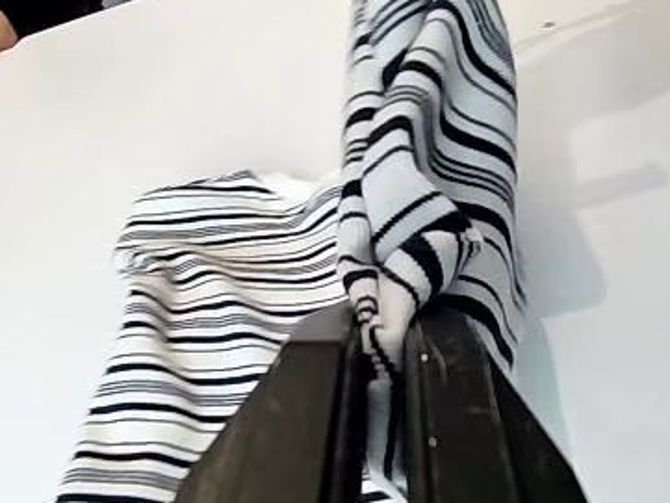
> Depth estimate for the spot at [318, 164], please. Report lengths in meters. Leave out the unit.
0.365
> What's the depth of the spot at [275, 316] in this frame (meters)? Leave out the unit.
0.266
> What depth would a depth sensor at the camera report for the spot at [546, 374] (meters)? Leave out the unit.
0.209
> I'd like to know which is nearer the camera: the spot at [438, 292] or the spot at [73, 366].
spot at [438, 292]
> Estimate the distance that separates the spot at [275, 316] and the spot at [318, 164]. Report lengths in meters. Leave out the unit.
0.132
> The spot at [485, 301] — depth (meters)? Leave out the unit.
0.097
